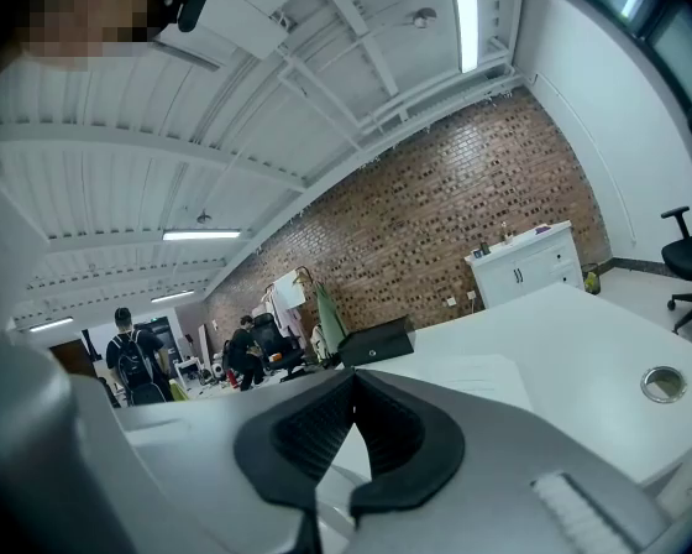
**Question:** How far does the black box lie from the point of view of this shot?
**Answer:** 1.7 ft.

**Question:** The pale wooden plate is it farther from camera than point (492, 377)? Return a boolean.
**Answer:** This image doesn't seem to have a pale wooden plate in it.

